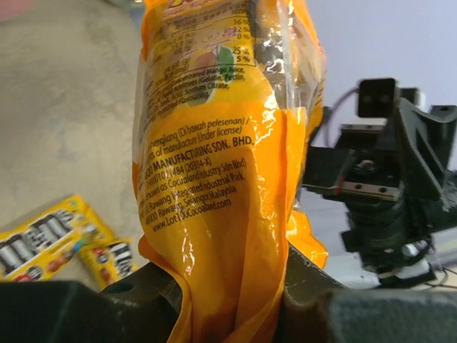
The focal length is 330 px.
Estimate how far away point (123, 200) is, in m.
0.450
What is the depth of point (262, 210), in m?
0.081
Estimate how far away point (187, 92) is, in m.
0.093
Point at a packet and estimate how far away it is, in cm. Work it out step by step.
Pixel: (231, 68)
Edge pixels: (133, 154), (301, 167)
Size in the image = √((301 − 133)² + (167 − 154)²) = 169 px
Physical size ≈ 5.0 cm
Depth = focal length × physical size ÷ size in the image = 330 × 5.0 ÷ 169 = 9.8 cm
